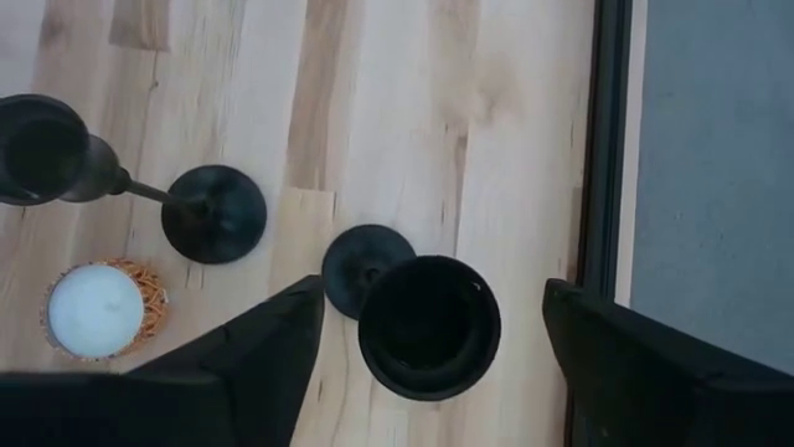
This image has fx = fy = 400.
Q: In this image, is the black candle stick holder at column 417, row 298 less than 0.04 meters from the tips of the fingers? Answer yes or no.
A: Yes.
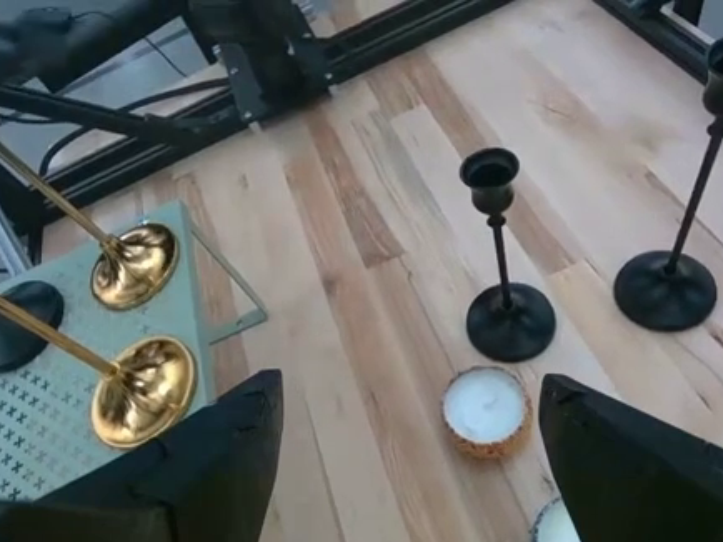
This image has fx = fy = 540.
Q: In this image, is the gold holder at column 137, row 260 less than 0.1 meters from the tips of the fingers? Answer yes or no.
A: No.
